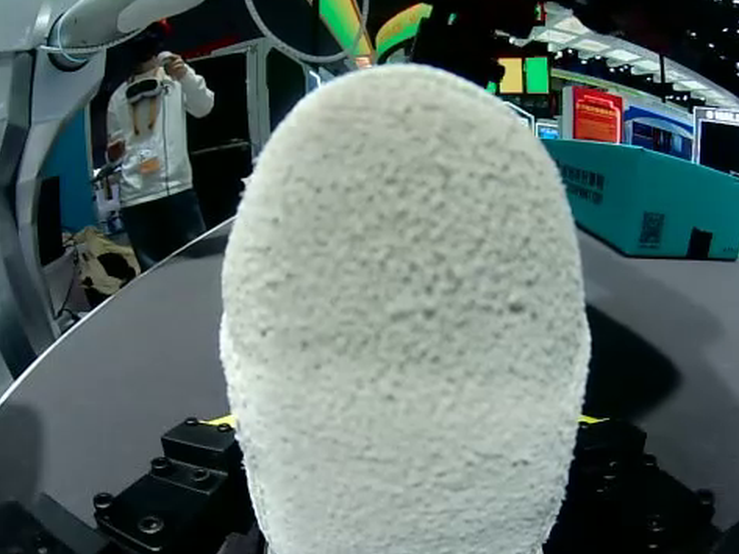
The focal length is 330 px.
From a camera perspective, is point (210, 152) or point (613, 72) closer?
point (210, 152)

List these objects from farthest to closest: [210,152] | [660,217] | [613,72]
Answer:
[613,72]
[210,152]
[660,217]

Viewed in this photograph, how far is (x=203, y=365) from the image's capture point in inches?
7.58

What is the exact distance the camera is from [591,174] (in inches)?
15.54

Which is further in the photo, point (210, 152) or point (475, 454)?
point (210, 152)

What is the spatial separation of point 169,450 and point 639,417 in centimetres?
20.0

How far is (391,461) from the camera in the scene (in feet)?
0.141

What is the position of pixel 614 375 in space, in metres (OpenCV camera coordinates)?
(0.143, 0.058, 0.150)

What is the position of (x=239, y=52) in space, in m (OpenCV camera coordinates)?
(-1.910, -3.142, 3.623)

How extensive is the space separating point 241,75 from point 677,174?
477.6 centimetres

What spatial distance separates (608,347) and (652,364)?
3.5 centimetres

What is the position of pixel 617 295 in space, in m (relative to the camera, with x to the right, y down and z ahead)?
(0.223, 0.016, 0.238)

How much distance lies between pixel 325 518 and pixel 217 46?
18.489 feet

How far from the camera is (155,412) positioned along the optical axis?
151 mm

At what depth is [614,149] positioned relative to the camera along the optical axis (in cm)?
32.4

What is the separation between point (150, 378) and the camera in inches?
7.05

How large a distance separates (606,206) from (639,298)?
19.4 cm

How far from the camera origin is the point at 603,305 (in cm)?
22.5

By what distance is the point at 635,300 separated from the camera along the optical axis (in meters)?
0.225

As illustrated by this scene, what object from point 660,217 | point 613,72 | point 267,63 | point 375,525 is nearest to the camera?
point 375,525

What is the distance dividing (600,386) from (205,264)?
1.363ft

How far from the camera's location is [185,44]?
343.9cm
